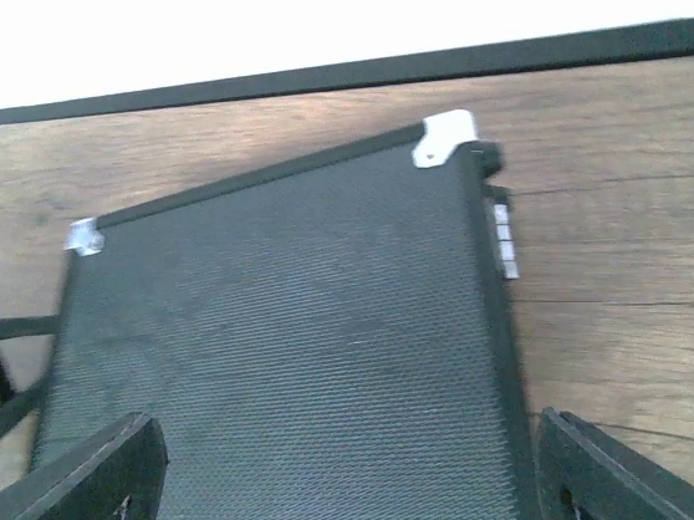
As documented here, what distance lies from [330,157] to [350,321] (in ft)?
0.231

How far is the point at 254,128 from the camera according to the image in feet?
1.030

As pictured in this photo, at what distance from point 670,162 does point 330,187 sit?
0.147 meters

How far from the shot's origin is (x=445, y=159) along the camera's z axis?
179 mm

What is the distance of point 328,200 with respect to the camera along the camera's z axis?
192mm

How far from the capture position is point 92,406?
21.1 cm

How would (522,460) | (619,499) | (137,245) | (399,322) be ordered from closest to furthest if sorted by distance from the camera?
(619,499) → (522,460) → (399,322) → (137,245)

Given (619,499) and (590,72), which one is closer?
(619,499)

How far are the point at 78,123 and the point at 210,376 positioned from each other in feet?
1.011

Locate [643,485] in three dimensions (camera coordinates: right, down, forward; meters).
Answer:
(0.040, 0.030, 0.064)

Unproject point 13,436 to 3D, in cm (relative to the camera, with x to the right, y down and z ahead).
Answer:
(-20.8, 11.0, 29.5)

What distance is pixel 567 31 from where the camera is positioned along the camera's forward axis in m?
0.263

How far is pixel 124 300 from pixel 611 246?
0.221m

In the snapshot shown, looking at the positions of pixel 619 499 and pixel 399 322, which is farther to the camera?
pixel 399 322

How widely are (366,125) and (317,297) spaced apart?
0.454 ft

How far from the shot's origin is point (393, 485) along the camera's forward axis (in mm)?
153

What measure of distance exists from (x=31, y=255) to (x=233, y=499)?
28.0cm

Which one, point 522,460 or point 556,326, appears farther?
point 556,326

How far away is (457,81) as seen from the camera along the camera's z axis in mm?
268

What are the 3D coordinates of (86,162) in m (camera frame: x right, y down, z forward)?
(-0.202, -0.075, 0.371)

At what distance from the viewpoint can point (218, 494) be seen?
0.574 ft

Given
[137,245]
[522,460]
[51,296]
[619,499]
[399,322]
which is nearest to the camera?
[619,499]

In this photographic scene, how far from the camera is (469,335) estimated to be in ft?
0.498
